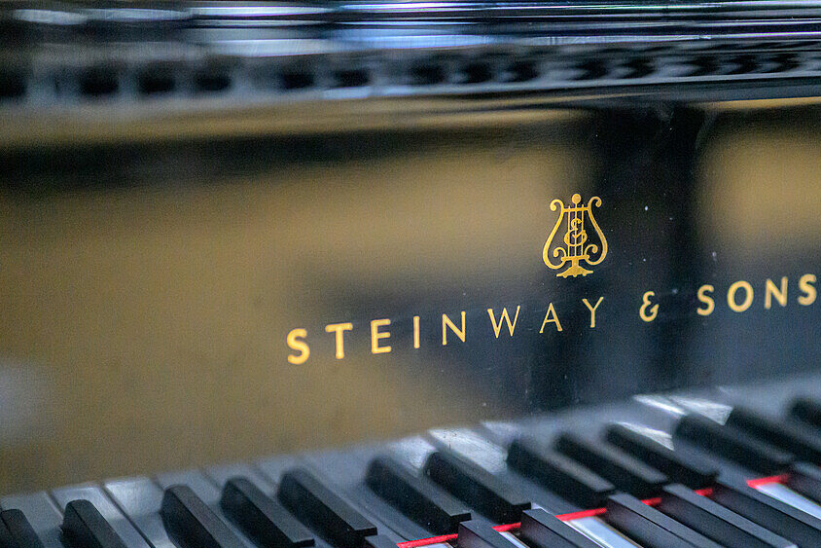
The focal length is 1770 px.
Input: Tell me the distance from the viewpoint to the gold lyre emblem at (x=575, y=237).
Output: 77.7 centimetres
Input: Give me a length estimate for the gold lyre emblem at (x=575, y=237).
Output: 3.6 centimetres
